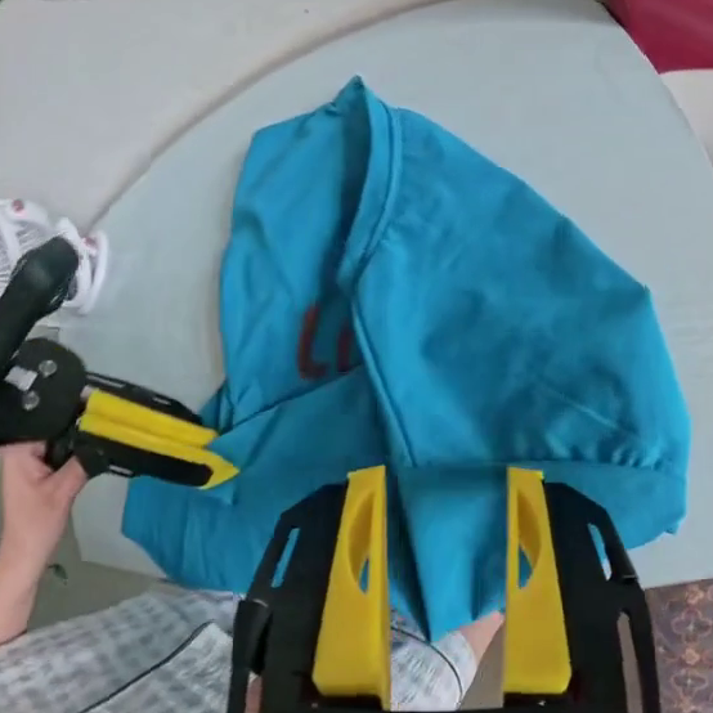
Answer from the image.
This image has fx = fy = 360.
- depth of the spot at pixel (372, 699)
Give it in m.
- about 0.045 meters
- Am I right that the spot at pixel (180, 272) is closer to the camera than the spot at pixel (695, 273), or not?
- no
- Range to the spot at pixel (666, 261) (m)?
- about 0.188 meters
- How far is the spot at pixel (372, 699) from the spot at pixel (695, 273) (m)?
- about 0.291 meters
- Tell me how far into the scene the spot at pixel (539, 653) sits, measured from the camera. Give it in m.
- about 0.044 meters
